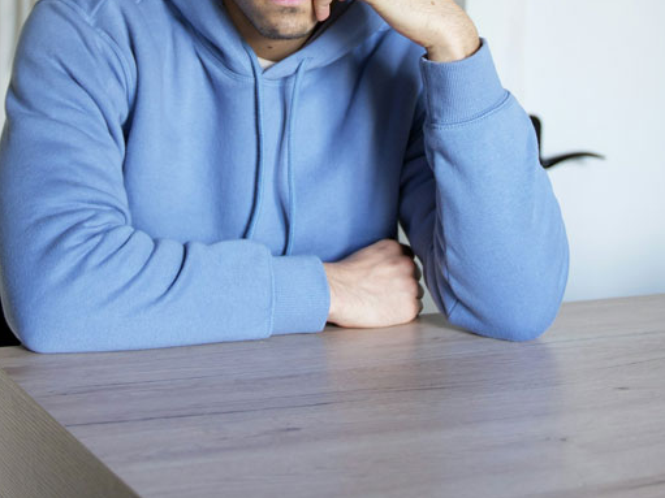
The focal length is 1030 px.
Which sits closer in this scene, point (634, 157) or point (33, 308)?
point (33, 308)

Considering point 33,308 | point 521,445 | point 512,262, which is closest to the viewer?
point 521,445

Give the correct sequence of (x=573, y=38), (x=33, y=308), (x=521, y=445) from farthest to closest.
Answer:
(x=573, y=38) → (x=33, y=308) → (x=521, y=445)

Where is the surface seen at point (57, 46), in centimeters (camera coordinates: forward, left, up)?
(116, 31, 23)

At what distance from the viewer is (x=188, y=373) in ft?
2.98

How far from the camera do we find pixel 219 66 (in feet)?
4.17

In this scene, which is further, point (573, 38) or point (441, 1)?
point (573, 38)

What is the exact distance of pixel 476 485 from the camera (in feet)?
2.12

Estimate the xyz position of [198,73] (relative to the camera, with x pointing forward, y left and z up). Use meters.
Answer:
(1.27, 0.16, 0.22)

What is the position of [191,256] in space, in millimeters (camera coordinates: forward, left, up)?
(1061, 145, -8)

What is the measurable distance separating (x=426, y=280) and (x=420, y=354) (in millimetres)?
264

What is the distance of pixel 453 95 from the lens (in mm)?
1147

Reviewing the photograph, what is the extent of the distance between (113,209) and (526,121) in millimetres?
478

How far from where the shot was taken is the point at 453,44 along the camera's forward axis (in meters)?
1.17

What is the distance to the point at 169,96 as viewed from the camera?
124 cm

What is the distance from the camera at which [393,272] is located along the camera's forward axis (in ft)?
3.95

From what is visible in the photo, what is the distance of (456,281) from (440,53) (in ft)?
0.85

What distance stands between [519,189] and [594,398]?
1.14 ft

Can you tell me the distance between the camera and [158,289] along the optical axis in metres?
1.03

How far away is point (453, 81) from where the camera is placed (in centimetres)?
115

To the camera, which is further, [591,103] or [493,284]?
[591,103]

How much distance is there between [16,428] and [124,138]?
19.7 inches

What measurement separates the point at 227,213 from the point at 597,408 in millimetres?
583
